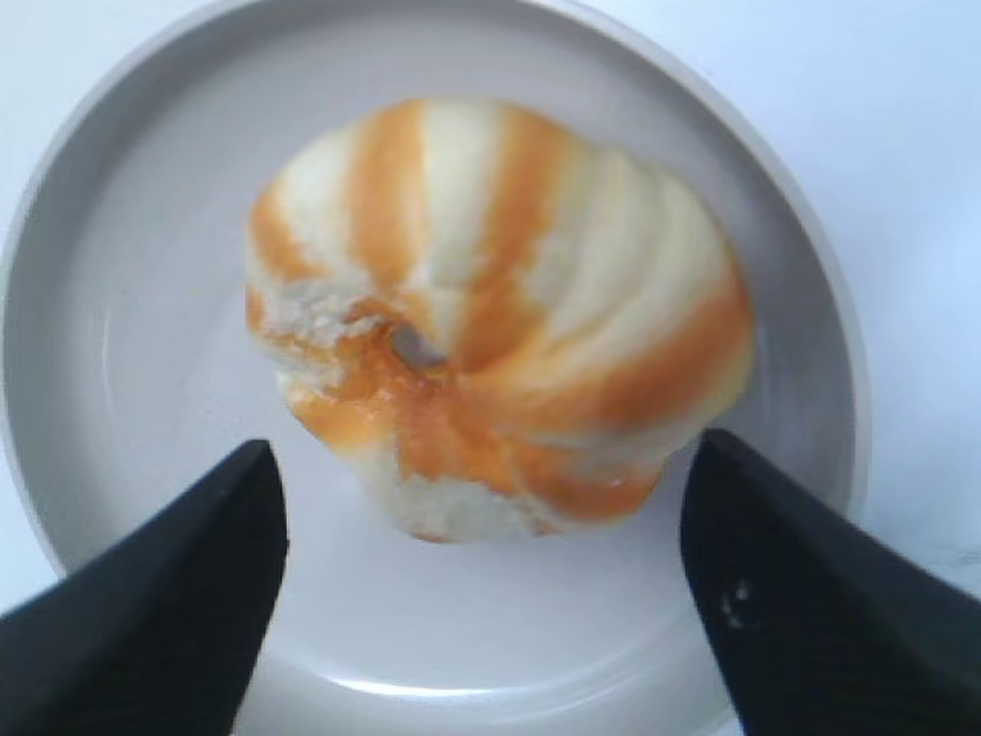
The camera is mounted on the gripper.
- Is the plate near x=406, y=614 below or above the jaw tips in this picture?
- below
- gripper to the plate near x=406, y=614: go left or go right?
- left
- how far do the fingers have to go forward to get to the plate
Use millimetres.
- 64 millimetres
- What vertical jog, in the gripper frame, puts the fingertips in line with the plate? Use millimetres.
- 86 millimetres down
